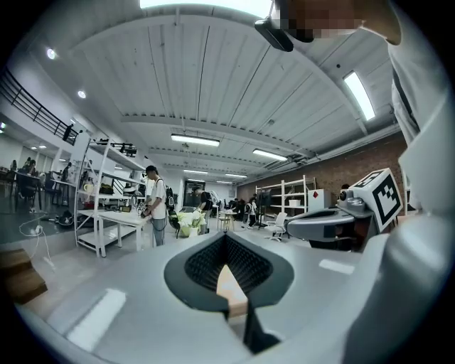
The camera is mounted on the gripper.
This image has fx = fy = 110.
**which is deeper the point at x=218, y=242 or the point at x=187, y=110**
The point at x=187, y=110.

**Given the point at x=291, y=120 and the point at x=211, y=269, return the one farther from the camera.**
The point at x=291, y=120.

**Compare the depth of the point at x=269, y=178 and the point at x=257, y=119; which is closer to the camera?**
The point at x=257, y=119.

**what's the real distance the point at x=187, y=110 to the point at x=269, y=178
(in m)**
4.78 m.

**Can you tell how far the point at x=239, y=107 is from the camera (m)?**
1.92 m.

